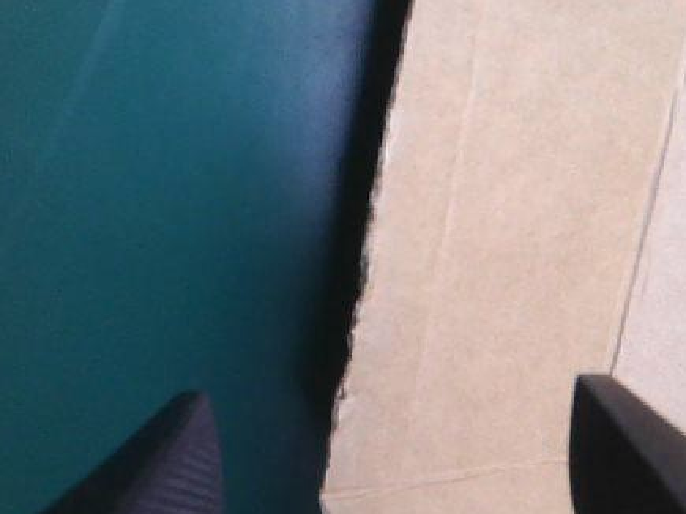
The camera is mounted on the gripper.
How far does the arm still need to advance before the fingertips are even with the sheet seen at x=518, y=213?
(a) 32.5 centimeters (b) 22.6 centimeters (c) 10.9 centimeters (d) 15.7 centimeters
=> (c)
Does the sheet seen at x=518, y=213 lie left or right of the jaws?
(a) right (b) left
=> (a)
